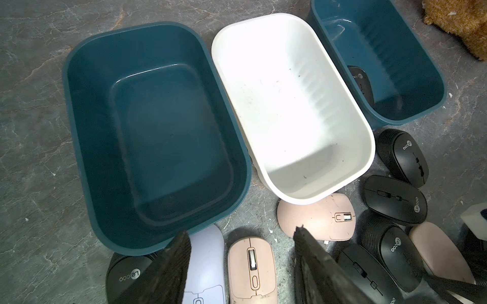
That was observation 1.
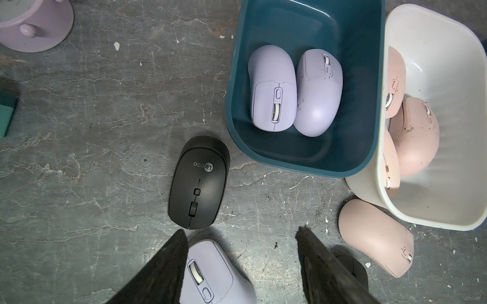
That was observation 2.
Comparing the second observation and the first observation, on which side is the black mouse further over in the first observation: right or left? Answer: right
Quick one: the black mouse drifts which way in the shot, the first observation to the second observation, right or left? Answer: left
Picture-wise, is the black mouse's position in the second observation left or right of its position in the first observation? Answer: left
